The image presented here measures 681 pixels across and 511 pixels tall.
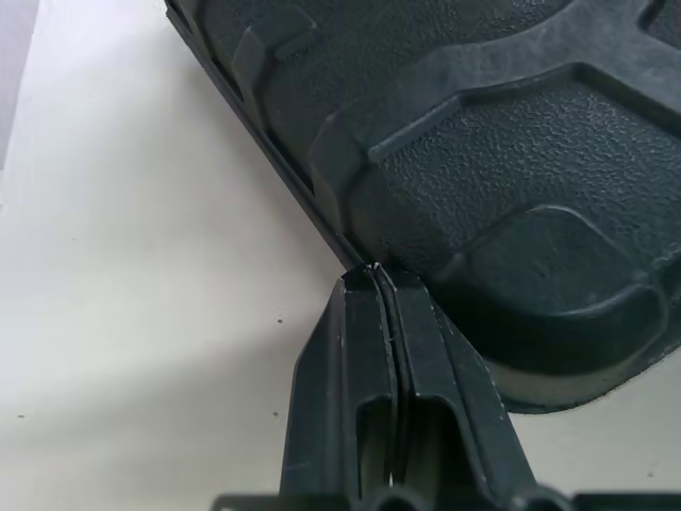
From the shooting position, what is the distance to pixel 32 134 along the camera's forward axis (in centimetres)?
19.3

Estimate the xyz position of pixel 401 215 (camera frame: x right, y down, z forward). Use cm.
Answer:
(1.2, -0.8, 8.4)

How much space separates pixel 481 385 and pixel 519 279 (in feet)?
0.068

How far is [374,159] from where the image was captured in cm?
8.7

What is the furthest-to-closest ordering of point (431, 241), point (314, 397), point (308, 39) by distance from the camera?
point (308, 39) > point (431, 241) > point (314, 397)

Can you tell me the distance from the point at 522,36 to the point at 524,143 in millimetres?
28

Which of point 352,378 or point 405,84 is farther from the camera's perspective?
point 405,84

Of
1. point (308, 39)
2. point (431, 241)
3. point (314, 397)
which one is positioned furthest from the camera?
point (308, 39)

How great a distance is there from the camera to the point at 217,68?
15.4 centimetres

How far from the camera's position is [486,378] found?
0.062 m

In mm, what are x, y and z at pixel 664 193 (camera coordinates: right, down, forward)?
(58, -11, 74)

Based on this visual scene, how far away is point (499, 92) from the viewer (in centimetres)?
8.6

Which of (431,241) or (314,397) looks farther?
(431,241)

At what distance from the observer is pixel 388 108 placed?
9.1cm

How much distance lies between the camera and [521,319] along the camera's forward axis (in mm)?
70

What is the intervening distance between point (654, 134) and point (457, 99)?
0.037 metres

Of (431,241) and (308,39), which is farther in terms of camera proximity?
(308,39)

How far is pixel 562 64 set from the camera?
0.280 ft

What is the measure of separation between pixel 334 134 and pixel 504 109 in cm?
3.6

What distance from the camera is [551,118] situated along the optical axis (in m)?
0.082

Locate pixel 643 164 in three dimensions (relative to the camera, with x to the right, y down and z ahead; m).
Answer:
(0.056, -0.017, 0.076)

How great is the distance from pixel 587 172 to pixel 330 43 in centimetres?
7.2

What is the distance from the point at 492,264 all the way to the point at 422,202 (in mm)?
18
